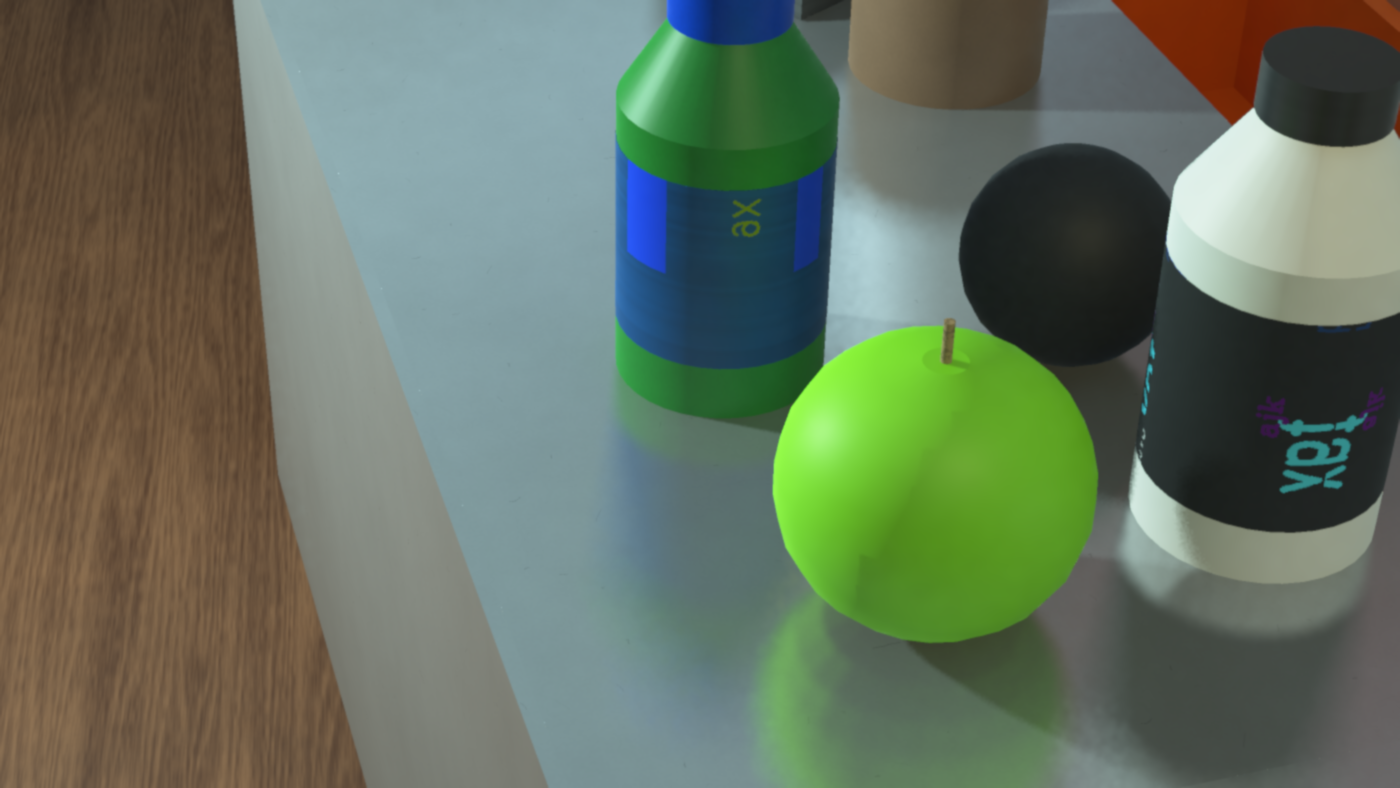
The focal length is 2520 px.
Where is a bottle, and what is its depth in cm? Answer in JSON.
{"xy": [1280, 324], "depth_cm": 54.0}
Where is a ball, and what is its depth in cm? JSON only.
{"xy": [1066, 253], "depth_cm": 61.3}
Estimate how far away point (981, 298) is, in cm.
63.0
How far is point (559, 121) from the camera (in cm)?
74.9
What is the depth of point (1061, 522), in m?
0.530
